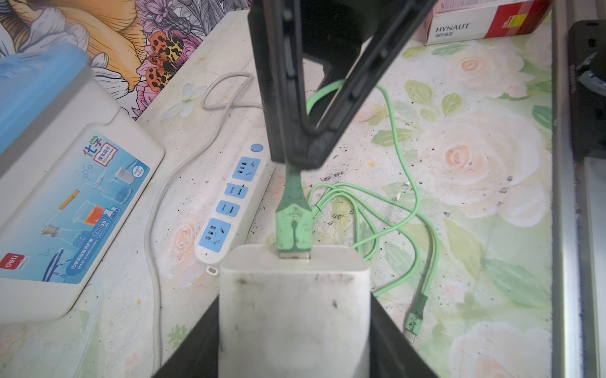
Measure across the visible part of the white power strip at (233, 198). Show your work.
True span ≈ 5.5 cm
Opposite edges: (220, 192), (256, 210)
Apparent span = √((256 − 220)² + (210 − 192)²) = 40 px
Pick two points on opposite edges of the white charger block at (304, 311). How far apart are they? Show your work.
True span ≈ 4.9 cm
Opposite edges: (219, 311), (370, 311)
Apparent span = 370 − 219 = 151 px
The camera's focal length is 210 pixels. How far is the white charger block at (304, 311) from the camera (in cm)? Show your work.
Depth = focal length × true span / apparent span = 210 × 4.9 / 151 = 6.8 cm
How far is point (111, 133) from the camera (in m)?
0.311
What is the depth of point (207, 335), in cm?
6.9
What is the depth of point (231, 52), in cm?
53.1
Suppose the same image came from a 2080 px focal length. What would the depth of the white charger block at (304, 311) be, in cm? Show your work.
Depth = focal length × true span / apparent span = 2080 × 4.9 / 151 = 67.5 cm
